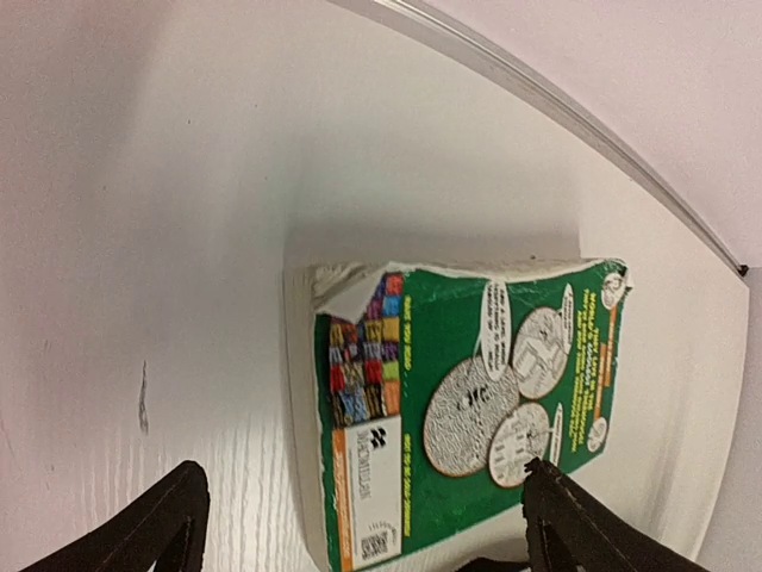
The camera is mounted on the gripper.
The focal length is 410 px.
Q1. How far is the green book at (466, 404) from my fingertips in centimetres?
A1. 7.7 cm away.

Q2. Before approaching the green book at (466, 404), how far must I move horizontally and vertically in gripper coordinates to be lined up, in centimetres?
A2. The gripper should go 3.9 cm to the right and 2.9 cm down.

